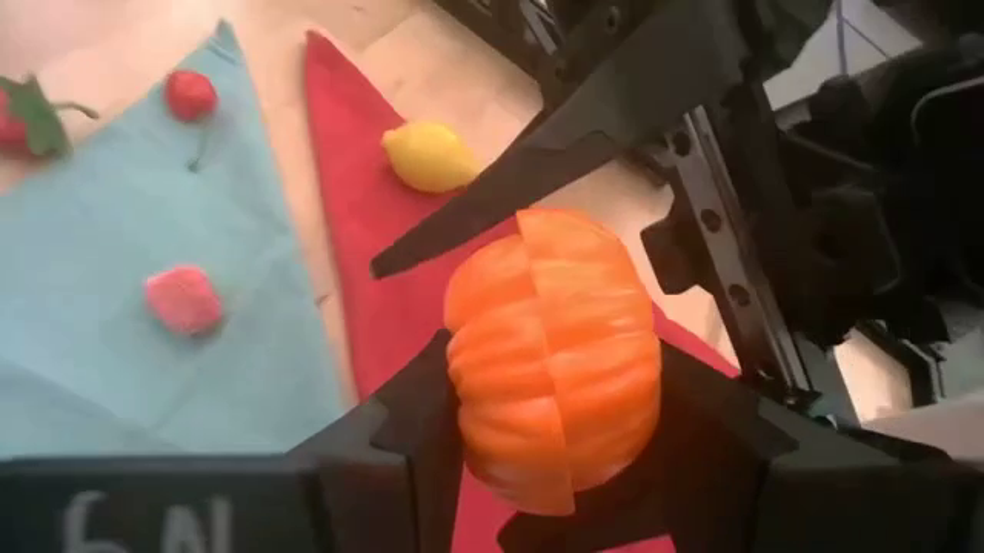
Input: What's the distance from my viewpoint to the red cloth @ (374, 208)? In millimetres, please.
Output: Roughly 296mm.
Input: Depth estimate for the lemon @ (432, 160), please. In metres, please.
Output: Roughly 0.298m.
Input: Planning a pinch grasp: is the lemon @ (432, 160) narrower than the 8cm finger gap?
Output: Yes.
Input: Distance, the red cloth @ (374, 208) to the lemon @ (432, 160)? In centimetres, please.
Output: Roughly 4.5cm.
